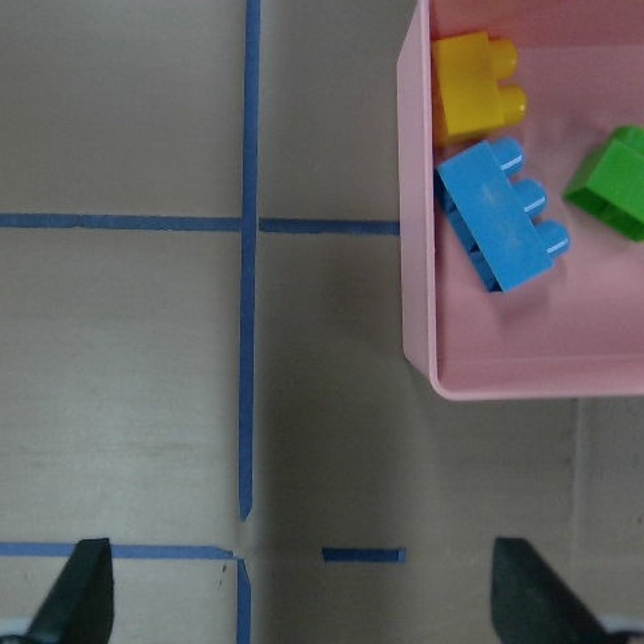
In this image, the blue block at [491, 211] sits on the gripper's right.
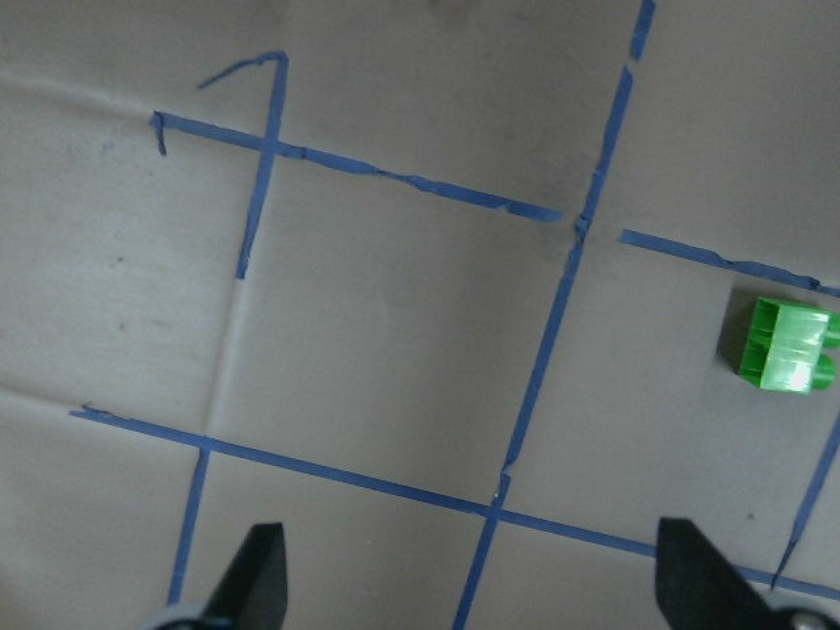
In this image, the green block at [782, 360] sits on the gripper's right.
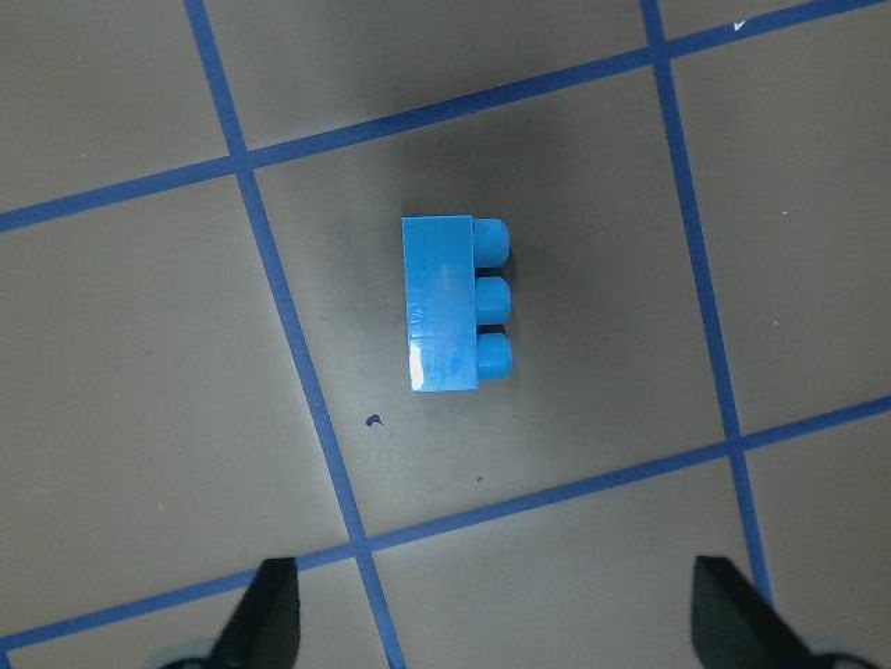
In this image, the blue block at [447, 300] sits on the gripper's left.
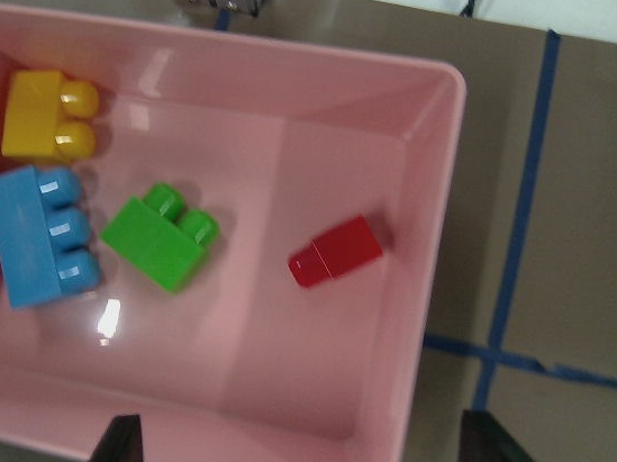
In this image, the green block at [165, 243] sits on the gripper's left.
